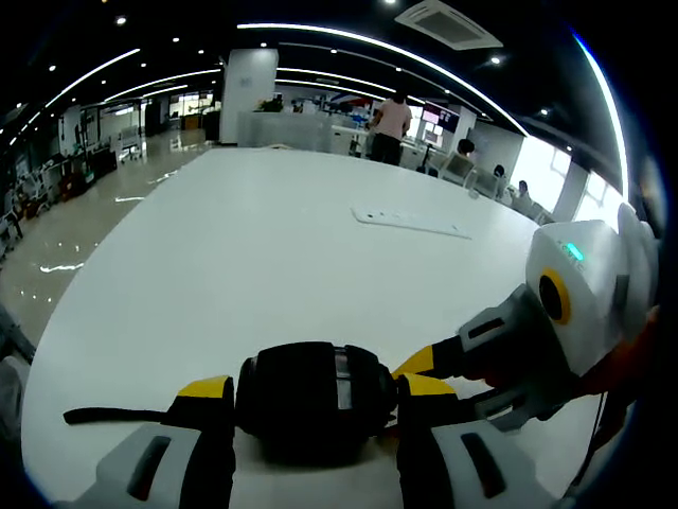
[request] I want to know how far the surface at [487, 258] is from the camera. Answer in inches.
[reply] 15.7
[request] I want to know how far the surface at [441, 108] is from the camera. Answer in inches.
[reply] 105.9
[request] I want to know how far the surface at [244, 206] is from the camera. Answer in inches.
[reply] 14.4
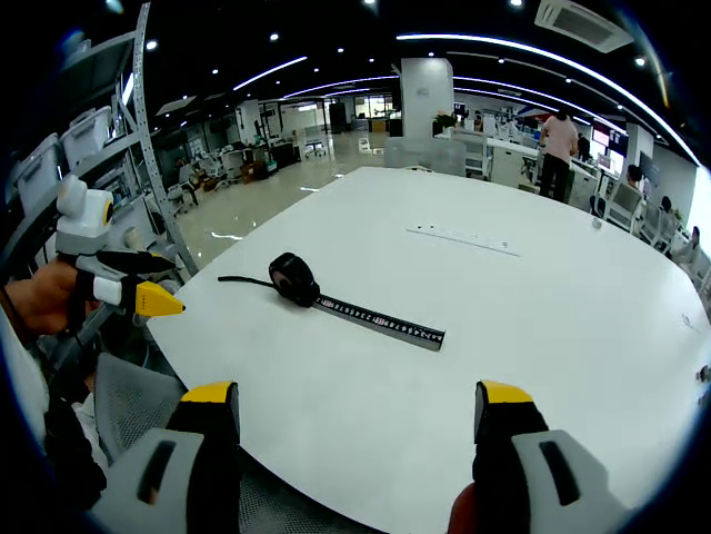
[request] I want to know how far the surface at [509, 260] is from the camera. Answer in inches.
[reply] 18.4
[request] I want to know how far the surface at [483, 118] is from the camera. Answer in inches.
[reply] 168.2
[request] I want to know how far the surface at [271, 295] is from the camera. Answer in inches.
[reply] 17.4
